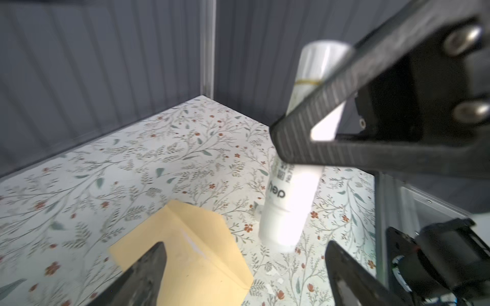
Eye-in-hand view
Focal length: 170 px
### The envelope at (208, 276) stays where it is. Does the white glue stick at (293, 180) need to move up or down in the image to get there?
down

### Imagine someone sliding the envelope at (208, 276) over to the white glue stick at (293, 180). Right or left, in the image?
right

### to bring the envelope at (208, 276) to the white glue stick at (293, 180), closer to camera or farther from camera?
closer

